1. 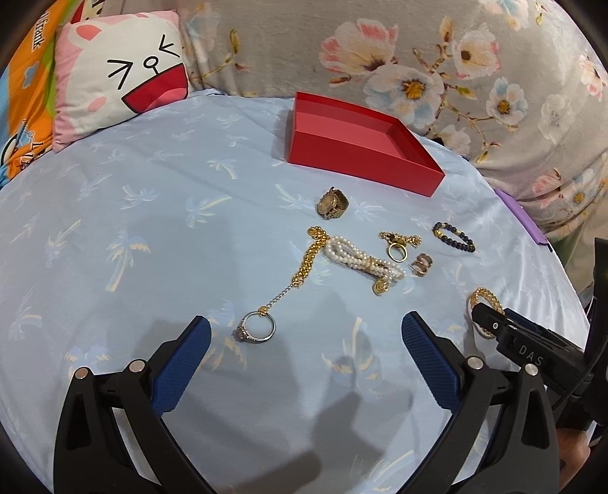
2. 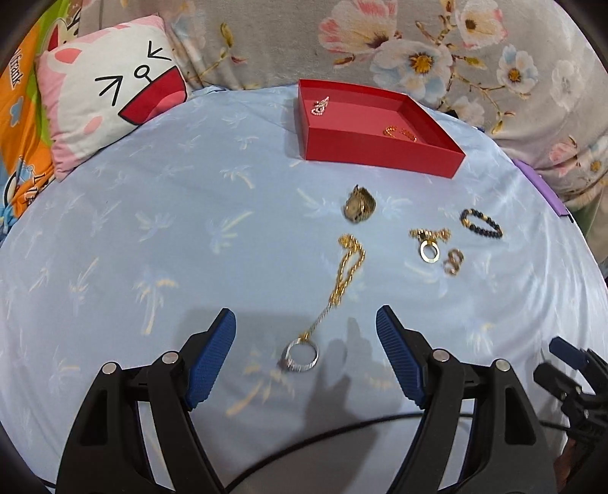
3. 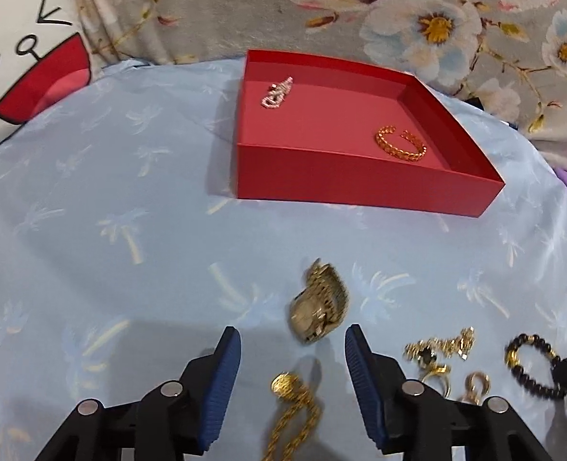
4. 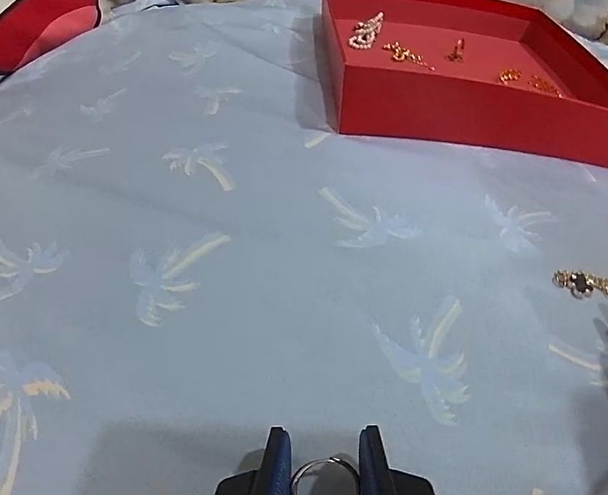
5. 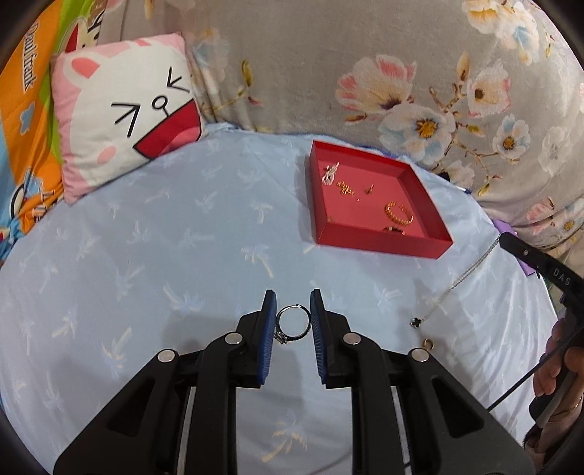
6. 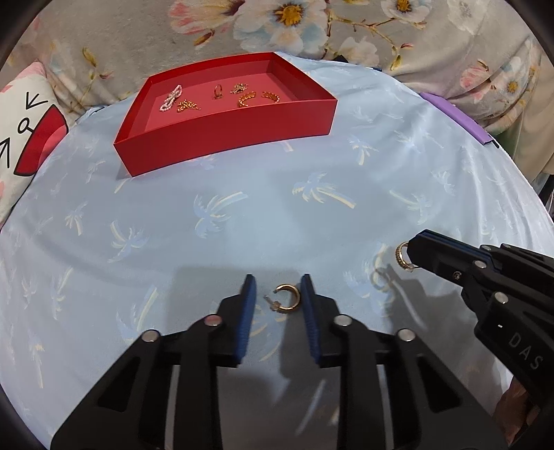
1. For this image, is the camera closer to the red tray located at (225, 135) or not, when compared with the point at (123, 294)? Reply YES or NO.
NO
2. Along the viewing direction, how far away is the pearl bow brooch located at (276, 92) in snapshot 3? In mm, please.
About 327 millimetres
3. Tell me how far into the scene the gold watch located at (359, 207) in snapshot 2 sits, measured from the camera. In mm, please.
About 203 millimetres
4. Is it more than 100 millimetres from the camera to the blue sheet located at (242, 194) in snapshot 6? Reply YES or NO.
YES
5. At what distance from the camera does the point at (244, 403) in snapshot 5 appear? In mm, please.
About 156 millimetres
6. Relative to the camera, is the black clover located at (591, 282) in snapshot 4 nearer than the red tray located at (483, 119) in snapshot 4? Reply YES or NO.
YES
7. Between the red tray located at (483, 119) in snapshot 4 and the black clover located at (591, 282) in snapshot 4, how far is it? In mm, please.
About 125 millimetres
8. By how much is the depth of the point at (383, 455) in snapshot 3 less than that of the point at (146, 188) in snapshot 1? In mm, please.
93 millimetres
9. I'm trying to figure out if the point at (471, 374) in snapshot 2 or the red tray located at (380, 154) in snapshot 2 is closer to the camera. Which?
The point at (471, 374) in snapshot 2
